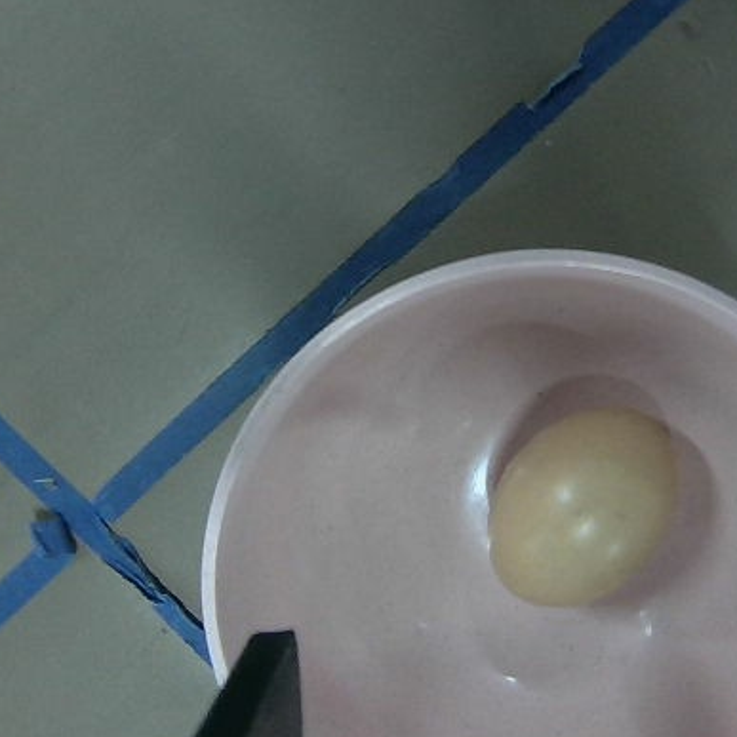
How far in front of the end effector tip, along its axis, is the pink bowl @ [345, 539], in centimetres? 7.3
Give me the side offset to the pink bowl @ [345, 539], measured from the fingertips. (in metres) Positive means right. -0.052
